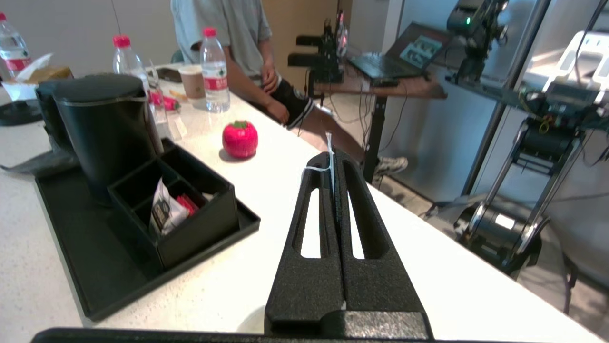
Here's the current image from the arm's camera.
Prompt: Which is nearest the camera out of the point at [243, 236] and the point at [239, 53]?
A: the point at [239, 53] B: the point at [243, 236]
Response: B

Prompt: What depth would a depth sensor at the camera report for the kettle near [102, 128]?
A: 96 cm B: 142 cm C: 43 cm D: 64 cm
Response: C

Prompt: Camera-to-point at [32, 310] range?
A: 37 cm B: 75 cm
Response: A

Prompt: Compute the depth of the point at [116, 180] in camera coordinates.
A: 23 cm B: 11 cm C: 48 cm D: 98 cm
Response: C

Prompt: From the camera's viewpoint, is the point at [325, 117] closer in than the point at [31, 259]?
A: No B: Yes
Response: A

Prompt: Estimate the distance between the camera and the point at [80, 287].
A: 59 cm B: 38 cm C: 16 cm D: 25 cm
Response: B

